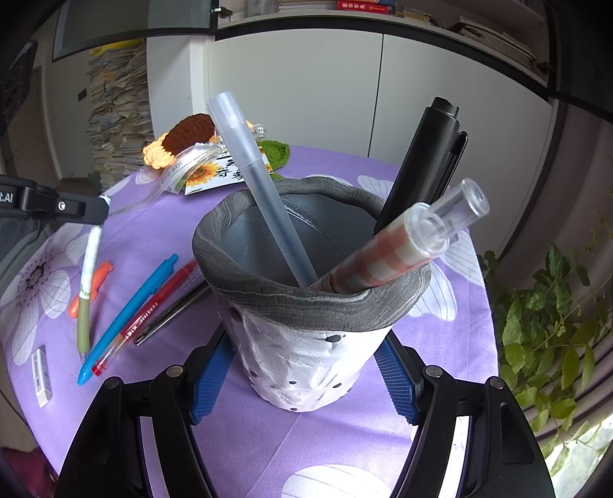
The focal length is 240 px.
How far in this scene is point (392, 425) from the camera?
0.10 metres

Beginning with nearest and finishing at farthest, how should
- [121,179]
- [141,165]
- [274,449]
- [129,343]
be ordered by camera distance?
[274,449]
[129,343]
[141,165]
[121,179]

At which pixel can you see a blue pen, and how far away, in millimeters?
[130, 310], 142 millimeters

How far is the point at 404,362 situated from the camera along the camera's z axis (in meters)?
0.08

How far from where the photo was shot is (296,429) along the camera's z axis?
0.339 feet

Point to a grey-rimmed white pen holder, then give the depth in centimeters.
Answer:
[306, 306], 4.8 centimeters

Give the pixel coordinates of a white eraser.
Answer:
(40,374)

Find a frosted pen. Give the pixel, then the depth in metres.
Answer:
[267, 197], 0.079 metres

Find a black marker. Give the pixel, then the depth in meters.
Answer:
(425, 161), 0.053 meters

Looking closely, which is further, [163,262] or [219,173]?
[219,173]

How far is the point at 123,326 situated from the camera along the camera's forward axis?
13.3 cm

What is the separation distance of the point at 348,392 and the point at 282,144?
359 millimetres

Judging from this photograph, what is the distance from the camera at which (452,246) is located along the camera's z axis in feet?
0.74

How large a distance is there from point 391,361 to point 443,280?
0.464 ft

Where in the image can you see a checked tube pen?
[398,249]

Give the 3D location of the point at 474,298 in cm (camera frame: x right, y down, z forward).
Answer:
(15.4, 3.3, 17.3)

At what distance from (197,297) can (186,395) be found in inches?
4.22

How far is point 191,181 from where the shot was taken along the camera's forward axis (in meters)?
0.26

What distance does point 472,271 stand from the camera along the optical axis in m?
0.20

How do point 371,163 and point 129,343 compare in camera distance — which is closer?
point 129,343

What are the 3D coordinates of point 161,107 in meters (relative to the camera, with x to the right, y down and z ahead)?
(-0.500, -0.540, 0.578)

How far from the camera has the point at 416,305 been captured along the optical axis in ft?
0.56

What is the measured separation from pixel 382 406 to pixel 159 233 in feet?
0.84
